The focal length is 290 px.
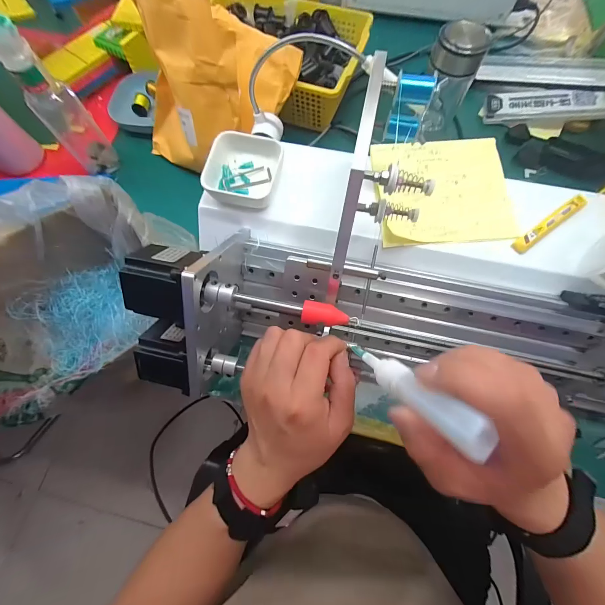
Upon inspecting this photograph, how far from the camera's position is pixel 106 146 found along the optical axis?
0.514 m

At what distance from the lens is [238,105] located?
0.419 m

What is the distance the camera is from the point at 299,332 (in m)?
0.253

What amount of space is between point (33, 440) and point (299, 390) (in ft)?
4.500

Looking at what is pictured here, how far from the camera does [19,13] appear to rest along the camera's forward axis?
0.491 metres

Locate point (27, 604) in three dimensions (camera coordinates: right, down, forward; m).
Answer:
(-0.934, 1.025, 1.000)

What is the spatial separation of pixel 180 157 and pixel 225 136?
0.791 feet

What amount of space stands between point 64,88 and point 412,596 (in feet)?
2.458

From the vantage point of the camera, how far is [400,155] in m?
0.354

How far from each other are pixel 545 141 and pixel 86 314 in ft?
2.627

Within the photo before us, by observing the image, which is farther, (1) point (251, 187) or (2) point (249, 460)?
(1) point (251, 187)

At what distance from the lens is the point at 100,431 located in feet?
4.297

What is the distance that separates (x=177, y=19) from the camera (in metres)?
0.347

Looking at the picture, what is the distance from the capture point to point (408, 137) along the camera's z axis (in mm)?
282

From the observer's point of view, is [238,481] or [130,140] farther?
[130,140]

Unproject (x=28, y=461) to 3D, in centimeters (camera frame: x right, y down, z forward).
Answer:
(-98.4, 57.0, 105.6)

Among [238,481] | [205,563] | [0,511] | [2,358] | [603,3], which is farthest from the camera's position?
[0,511]

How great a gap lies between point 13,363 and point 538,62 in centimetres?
98.5

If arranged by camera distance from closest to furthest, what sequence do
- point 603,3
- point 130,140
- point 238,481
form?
1. point 238,481
2. point 130,140
3. point 603,3

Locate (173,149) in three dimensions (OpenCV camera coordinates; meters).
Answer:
(-0.228, -0.272, 0.521)

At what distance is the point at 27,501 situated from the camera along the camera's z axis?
1031mm

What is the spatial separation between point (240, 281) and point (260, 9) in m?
0.567
